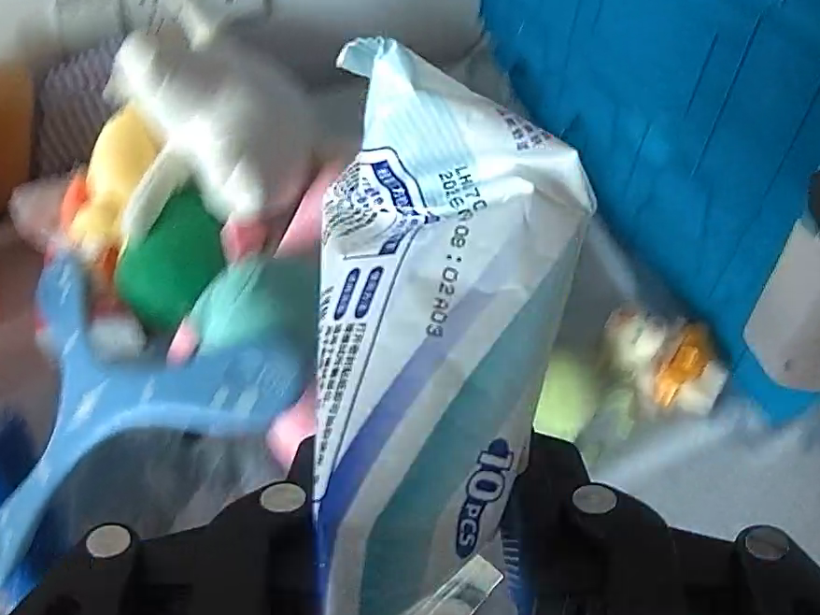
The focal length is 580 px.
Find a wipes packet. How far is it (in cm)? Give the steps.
Pixel: (457, 221)
Endpoints: (318, 370), (538, 392)
Size in the image = sqrt((538 - 318)^2 + (392 - 370)^2) = 221 px
Real size ≈ 3.3 cm
Depth = focal length * real size / size in the image = 580 * 3.3 / 221 = 8.7 cm
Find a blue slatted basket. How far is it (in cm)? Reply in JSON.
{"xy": [685, 43], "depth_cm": 36.6}
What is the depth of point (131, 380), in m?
0.301
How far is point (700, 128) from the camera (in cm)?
37.3
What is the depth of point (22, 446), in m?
0.327
